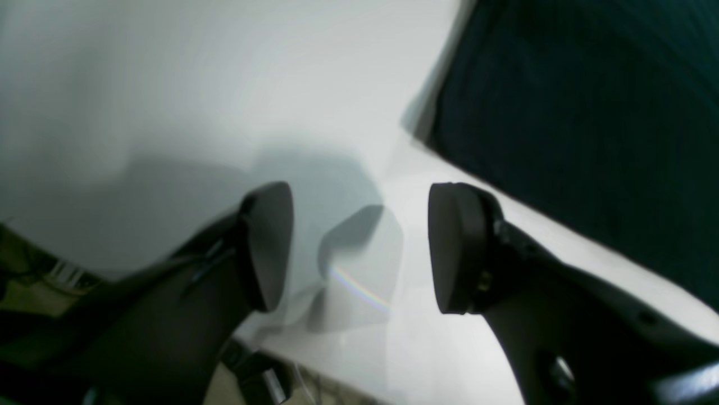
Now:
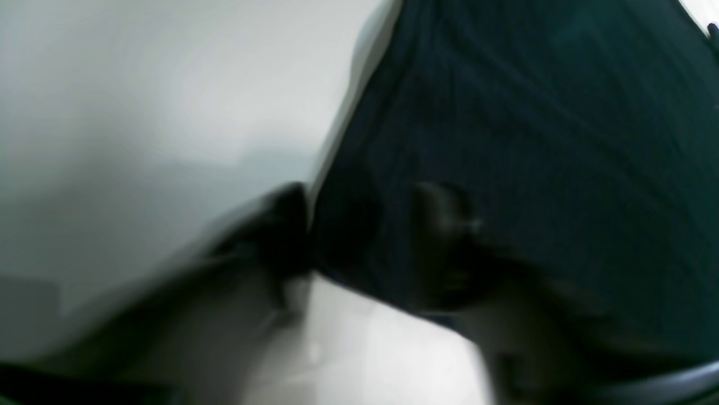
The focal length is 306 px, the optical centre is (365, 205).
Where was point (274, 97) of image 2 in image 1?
[387, 27]
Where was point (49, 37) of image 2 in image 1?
out of view
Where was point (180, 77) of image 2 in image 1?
[321, 14]
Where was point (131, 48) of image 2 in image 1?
out of view
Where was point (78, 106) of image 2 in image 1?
[259, 36]
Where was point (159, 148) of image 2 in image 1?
[311, 64]
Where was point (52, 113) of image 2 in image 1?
[244, 40]
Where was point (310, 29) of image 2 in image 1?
out of view
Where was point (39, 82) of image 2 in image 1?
[234, 20]
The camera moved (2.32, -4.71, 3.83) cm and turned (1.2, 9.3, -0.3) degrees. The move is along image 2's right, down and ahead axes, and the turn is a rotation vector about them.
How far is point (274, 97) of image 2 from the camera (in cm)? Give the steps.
Match in image 1: (387, 27)
Lens distortion: small
With the camera's turn undone = (387, 27) rotated by (-1.2, -9.3, 0.3) degrees = (338, 35)
Disparity in x = 338 - 274 = 64 px
Pixels from centre = 338 - 365 = -27 px
Depth = (focal length · move right - pixels from centre · move ahead) / disparity = (306 · 2.32 - (-27) · 3.83) / 64 = (709.92 - (-103.41)) / 64 = 813.33 / 64 = 12.7 cm
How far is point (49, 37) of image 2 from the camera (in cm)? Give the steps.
Match in image 1: out of view, so can't triangulate
Depth by eye ≈ 10.4 cm
